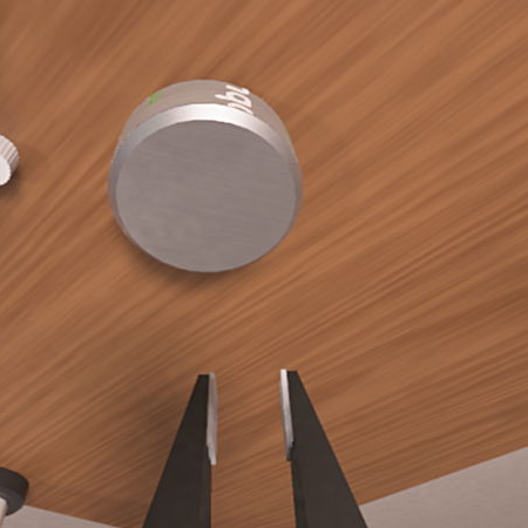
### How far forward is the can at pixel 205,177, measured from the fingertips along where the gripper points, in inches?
About 3.9 in

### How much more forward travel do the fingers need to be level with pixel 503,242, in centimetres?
About 14.0 cm

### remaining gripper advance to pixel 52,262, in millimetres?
About 129 mm

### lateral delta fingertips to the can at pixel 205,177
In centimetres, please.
Left by 1.4 cm

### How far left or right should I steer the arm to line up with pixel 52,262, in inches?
Left by 4.3 in

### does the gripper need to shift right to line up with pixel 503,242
Yes

